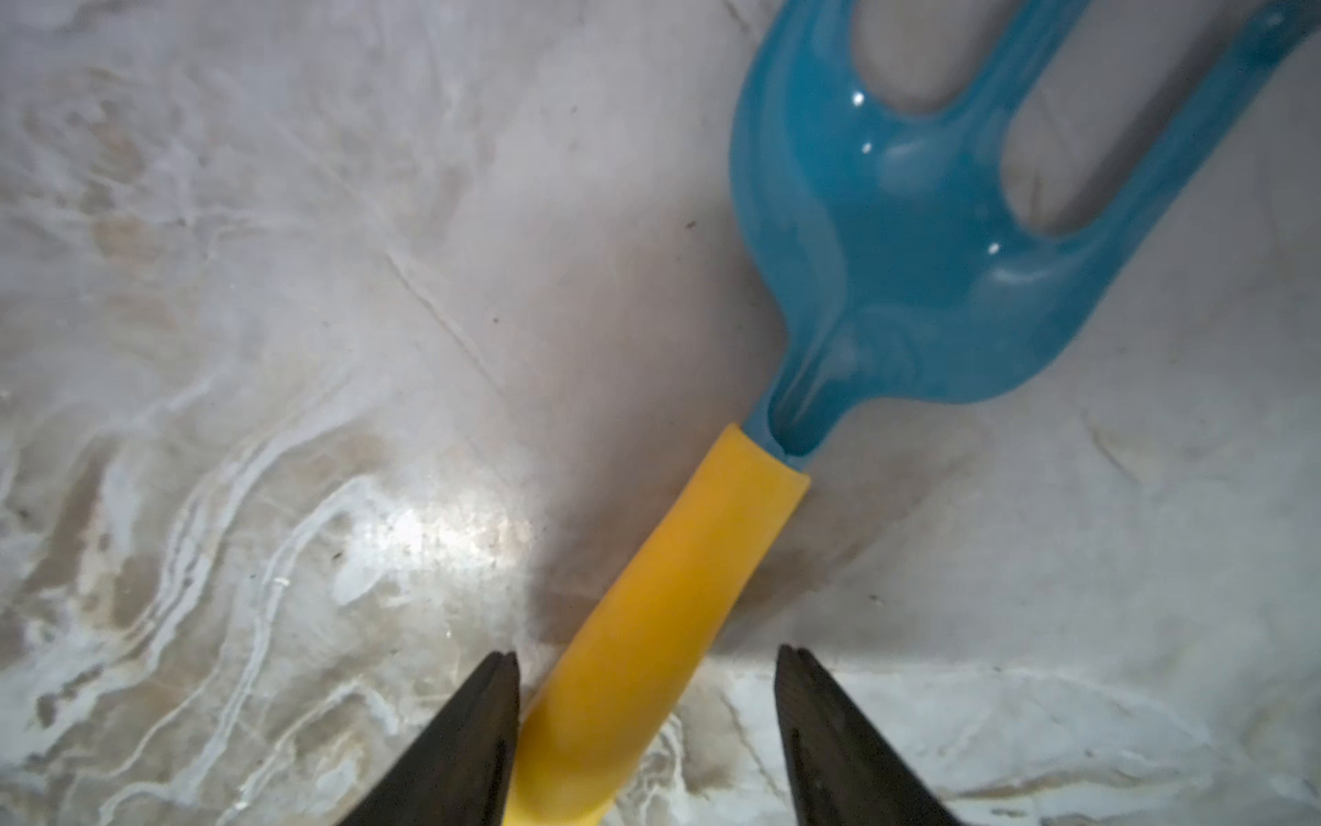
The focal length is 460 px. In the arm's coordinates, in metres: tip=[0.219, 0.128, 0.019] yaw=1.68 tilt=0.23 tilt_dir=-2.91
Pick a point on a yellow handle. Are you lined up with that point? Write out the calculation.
Yellow handle: at (665, 595)
Spot straight below the gripper: (653, 674)
Error right in the picture ≈ 0.002 m
Error up in the picture ≈ 0.019 m
Picture right, in the arm's axes = (cos(yaw), sin(yaw)) = (cos(1.68), sin(1.68)) = (-0.109, 0.994)
Picture up, in the arm's axes = (-sin(yaw), cos(yaw)) = (-0.994, -0.109)
Move = error right * picture right + error up * picture up = 0.002 * (-0.109, 0.994) + 0.019 * (-0.994, -0.109) = (-0.019, 0.000) m
New position = tip + move = (0.219, 0.128) + (-0.019, 0.000) = (0.200, 0.128) m
Length of the move = sqrt((-0.019)^2 + 0.000^2) = 0.019 m
Lined up (within 0.02 m)? 0.019 < 0.02, so yes
